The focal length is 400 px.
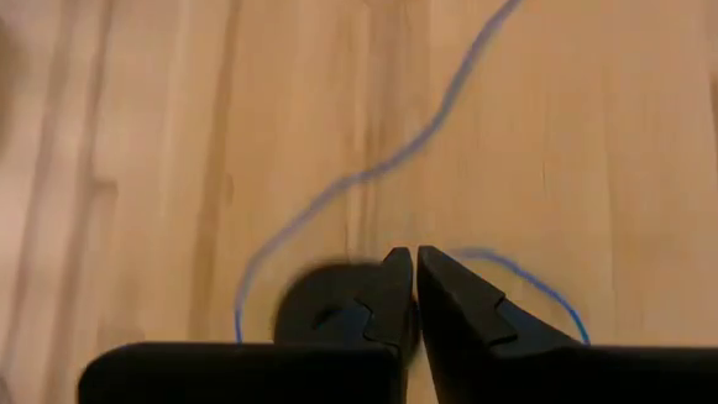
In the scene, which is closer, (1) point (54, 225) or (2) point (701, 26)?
(2) point (701, 26)

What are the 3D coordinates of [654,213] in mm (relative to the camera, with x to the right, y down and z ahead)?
(151, 6, 200)

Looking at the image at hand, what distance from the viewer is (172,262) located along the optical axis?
0.275m

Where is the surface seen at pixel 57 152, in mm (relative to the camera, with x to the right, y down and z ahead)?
(-244, -40, 325)

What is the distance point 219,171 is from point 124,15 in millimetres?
176

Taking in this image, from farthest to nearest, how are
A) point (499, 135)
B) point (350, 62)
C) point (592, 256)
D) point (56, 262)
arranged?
point (56, 262)
point (350, 62)
point (499, 135)
point (592, 256)

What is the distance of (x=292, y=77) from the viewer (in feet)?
0.904

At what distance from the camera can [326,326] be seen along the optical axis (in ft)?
0.211

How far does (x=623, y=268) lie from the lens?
0.199 meters

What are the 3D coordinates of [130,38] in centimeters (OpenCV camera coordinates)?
(-18.7, -13.3, 32.6)

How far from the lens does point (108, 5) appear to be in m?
0.342

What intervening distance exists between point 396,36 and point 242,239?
0.166 m

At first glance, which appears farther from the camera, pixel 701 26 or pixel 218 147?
pixel 218 147

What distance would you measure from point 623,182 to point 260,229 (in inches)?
8.35

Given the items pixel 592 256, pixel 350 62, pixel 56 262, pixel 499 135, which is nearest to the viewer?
pixel 592 256

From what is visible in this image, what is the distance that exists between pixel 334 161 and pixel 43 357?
0.255 meters

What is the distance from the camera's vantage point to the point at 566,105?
0.221 meters

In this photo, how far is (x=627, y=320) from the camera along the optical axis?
194mm

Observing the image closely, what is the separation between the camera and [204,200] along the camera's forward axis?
0.908 feet

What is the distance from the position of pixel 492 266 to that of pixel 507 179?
0.161ft

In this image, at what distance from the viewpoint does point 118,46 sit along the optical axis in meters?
0.329

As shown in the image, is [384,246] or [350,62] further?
[350,62]
